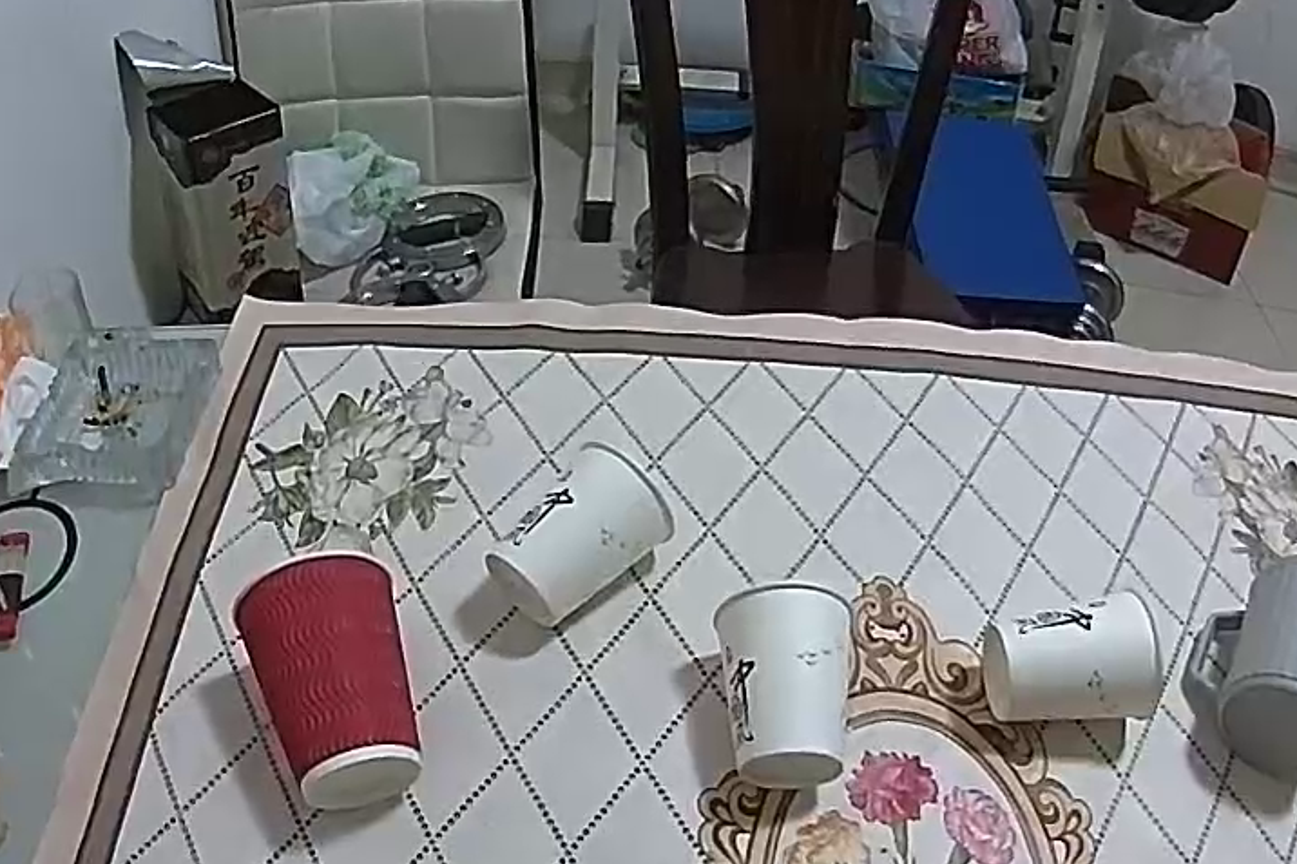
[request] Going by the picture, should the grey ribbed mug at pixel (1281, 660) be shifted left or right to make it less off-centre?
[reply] left
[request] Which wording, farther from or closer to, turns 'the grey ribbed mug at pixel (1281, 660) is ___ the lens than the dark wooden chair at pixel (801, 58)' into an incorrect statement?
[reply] farther from
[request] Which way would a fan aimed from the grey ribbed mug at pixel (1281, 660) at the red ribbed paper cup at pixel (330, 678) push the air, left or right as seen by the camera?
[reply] left
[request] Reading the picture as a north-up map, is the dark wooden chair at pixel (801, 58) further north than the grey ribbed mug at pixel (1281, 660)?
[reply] yes
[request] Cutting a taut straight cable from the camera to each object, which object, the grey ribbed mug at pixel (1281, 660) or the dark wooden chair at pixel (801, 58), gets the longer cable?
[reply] the dark wooden chair
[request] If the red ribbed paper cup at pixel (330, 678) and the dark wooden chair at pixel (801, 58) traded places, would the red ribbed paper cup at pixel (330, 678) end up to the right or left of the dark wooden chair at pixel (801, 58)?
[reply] right
